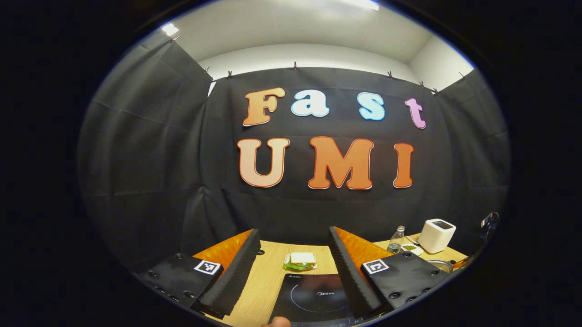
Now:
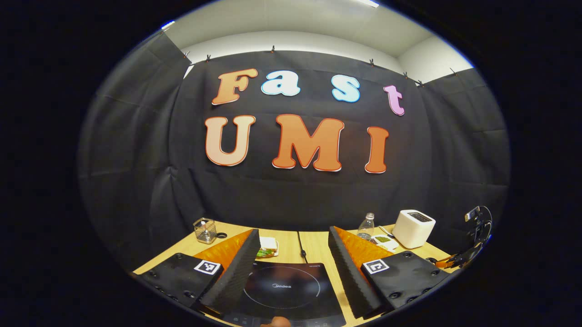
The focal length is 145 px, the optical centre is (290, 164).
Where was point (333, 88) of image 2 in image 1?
[360, 107]
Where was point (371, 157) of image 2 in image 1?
[398, 173]
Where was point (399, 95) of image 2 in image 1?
[419, 108]
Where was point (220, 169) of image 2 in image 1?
[255, 190]
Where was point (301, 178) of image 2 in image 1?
[335, 197]
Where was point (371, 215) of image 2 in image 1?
[402, 227]
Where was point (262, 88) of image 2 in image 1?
[292, 109]
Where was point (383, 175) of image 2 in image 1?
[409, 188]
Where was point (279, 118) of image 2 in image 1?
[313, 140]
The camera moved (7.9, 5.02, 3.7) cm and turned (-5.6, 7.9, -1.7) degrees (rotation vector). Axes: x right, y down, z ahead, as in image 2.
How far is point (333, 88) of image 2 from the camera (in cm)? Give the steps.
In image 1: (360, 107)
Lens distortion: too large to triangulate
Depth ≈ 73.7 cm
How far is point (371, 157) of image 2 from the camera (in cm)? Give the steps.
In image 1: (398, 173)
Lens distortion: too large to triangulate
Depth ≈ 72.3 cm
